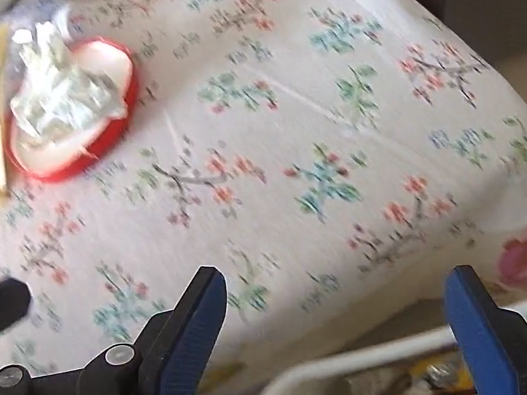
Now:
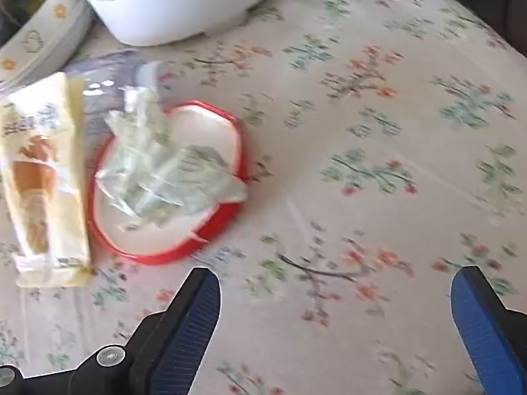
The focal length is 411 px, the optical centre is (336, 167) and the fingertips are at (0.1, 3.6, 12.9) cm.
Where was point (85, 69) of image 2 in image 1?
[14, 19]
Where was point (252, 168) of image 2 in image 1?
[140, 93]
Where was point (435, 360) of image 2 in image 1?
[279, 259]
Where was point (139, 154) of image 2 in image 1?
[41, 79]
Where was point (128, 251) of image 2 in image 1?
[33, 170]
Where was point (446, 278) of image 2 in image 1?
[296, 183]
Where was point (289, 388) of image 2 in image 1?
[152, 284]
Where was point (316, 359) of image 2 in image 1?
[176, 257]
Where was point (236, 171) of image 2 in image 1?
[125, 95]
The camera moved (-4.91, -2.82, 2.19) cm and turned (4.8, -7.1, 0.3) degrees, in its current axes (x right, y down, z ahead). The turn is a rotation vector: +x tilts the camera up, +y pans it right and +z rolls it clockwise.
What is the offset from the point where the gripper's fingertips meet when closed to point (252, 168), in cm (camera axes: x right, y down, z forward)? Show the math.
In image 1: (140, 93)
Lens distortion: too large to triangulate
Depth ≈ 25.3 cm
Right of the camera = (x − centre x) × depth ÷ focal length = (252 − 336) × 25.3 ÷ 411 = -5.2 cm
Down from the camera = (y − centre y) × depth ÷ focal length = (168 − 167) × 25.3 ÷ 411 = 0.1 cm
From the fingertips = (right, down, depth) − fingertips = (-5.2, 0.1, 25.3) − (0.1, 3.6, 12.9) = (-5.3, -3.5, 12.4) cm
Would closing now pinch that exact spot? no
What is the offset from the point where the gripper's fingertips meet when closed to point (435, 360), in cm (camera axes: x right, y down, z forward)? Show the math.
In image 1: (279, 259)
Lens distortion: too large to triangulate
Depth ≈ 17.3 cm
Right of the camera ≈ 4.6 cm
Down from the camera ≈ 9.0 cm
From the fingertips = (right, down, depth) − fingertips = (4.6, 9.0, 17.3) − (0.1, 3.6, 12.9) = (4.5, 5.4, 4.4) cm
Would closing now pinch that exact spot? no
